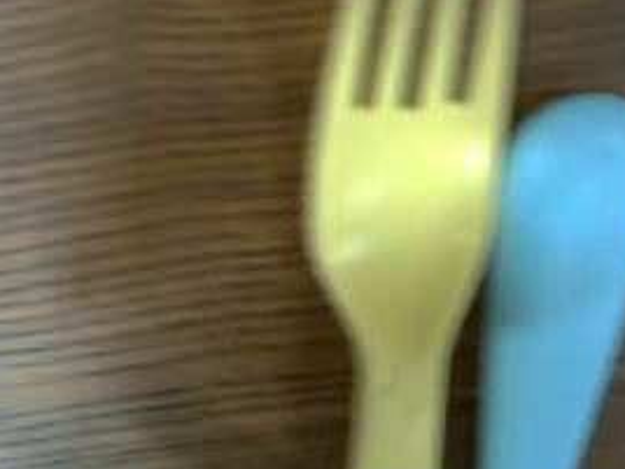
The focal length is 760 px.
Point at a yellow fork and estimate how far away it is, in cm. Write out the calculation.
Location: (413, 110)
Opposite edges: (315, 273), (472, 294)
Apparent size = √((472 - 315)² + (294 - 273)²) = 158 px
Physical size ≈ 2.3 cm
Distance from the camera = focal length · physical size / apparent size = 760 · 2.3 / 158 = 11.1 cm
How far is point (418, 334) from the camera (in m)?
0.114
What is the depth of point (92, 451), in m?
0.130
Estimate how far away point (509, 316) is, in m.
0.114
